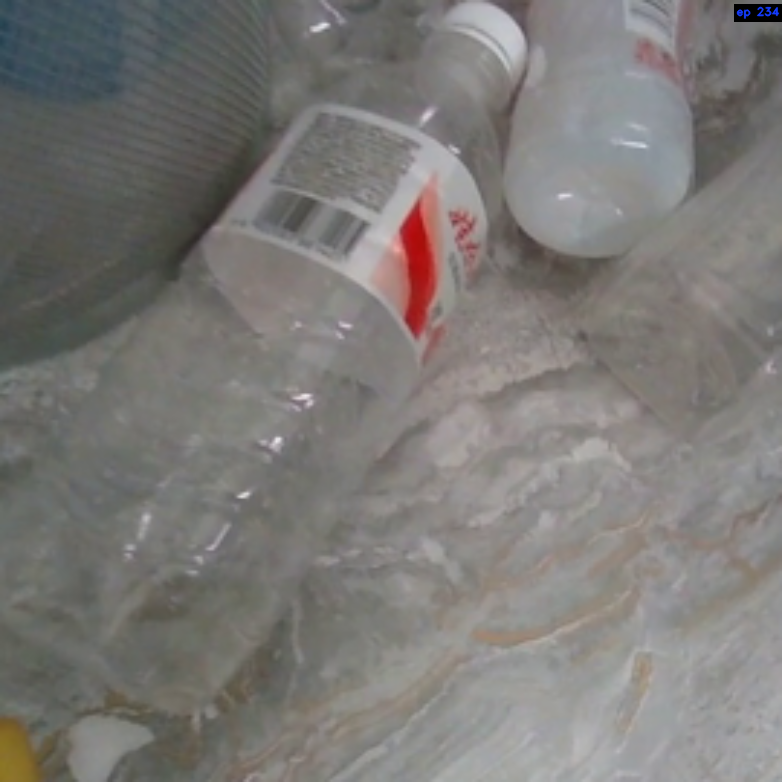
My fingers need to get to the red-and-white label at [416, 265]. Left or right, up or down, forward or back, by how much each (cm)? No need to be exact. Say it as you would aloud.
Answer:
Left: one centimetre, up: two centimetres, forward: fifteen centimetres.
